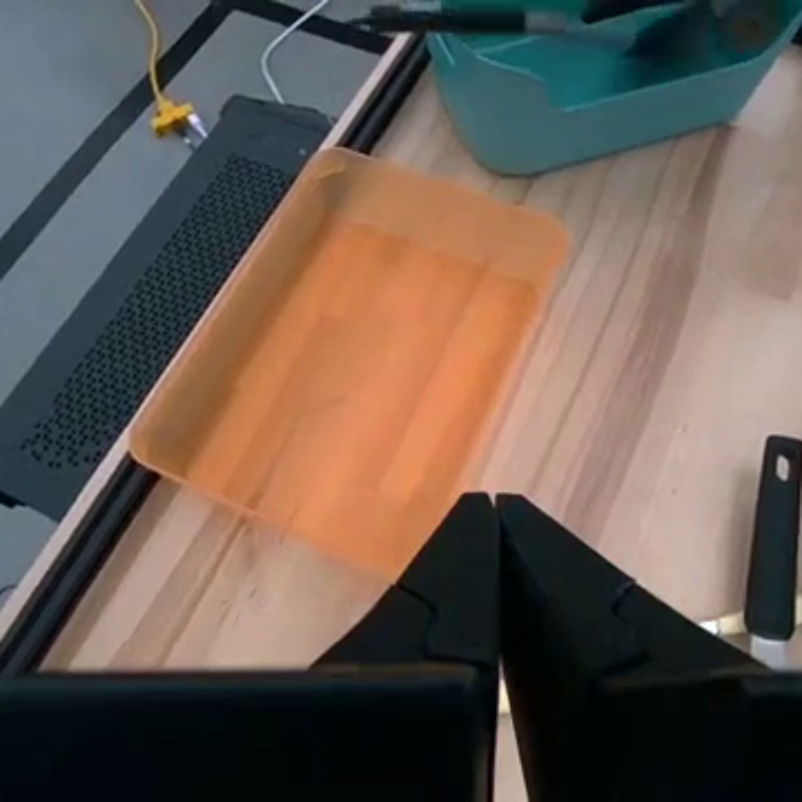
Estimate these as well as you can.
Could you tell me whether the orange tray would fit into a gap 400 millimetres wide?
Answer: yep
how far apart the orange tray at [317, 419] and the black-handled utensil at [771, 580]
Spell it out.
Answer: two hundred ninety-four millimetres
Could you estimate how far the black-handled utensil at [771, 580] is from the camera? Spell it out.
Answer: four hundred six millimetres
